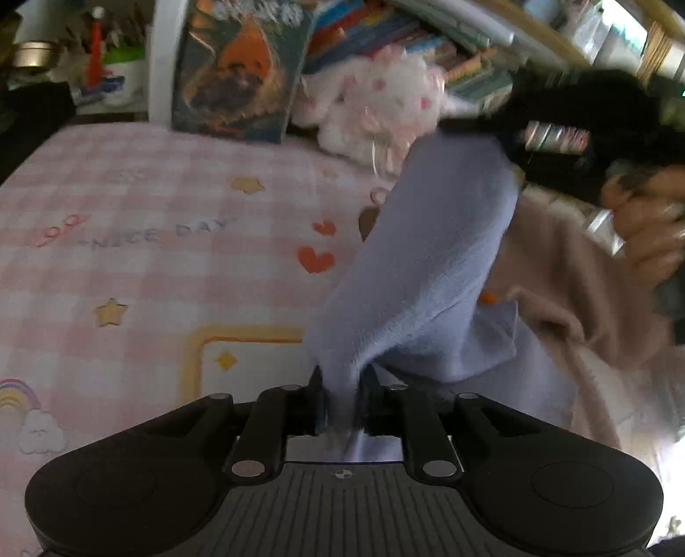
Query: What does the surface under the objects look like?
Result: It is a pink and white checked surface printed with hearts, stars and a rainbow.
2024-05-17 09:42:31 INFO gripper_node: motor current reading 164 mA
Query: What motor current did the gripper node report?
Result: 164 mA
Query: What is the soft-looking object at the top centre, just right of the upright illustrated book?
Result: It is a pale pink and white stuffed toy.
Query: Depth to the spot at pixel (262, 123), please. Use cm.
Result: 38.5 cm
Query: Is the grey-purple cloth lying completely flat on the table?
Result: No, part of the cloth is lifted up in the air.
